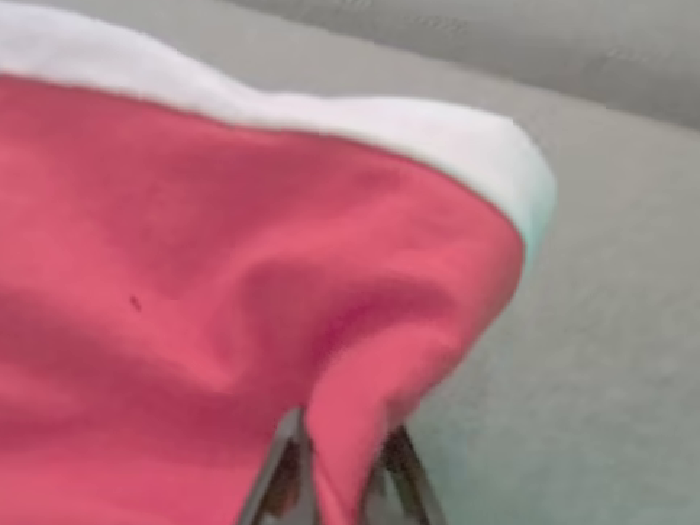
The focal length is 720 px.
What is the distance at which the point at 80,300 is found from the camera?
115 mm

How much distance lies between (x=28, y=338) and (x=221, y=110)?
0.049 metres

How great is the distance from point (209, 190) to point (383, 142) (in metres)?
0.030

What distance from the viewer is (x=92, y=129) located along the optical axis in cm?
13.0

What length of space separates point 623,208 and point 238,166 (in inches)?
7.37

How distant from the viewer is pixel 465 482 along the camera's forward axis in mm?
158

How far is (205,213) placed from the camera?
0.121 metres

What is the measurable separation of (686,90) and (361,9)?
0.710ft

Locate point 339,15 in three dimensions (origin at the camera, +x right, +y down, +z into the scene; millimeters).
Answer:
(-7, -166, 515)

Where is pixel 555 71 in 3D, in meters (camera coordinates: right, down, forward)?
(0.131, -0.120, 0.481)

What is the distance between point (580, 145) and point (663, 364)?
5.27 inches

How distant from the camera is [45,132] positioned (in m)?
0.132

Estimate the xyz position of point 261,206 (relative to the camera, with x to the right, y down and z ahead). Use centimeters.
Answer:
(-1.4, -0.9, 11.8)

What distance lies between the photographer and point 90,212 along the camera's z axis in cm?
12.6

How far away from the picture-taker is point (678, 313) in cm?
21.6

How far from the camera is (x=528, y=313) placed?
8.13 inches

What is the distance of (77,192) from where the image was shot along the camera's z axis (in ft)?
0.420

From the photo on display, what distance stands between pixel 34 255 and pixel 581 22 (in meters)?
0.460
